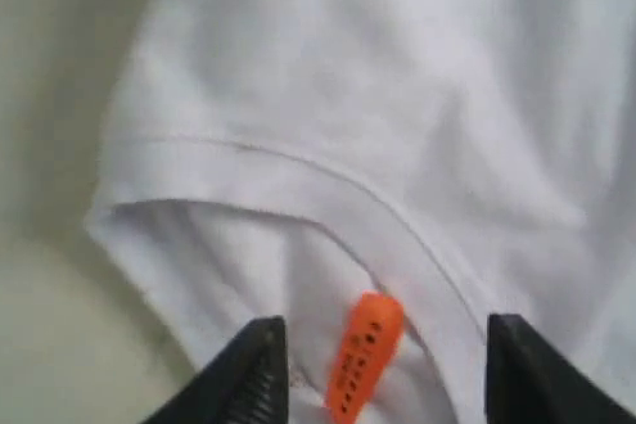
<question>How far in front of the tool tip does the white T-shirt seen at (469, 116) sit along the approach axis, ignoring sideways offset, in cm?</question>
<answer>9.2 centimeters</answer>
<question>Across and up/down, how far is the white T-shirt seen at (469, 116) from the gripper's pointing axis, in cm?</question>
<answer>2.6 centimeters to the right; 2.5 centimeters up</answer>
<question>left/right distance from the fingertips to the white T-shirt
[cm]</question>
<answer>2.6 centimeters to the right</answer>
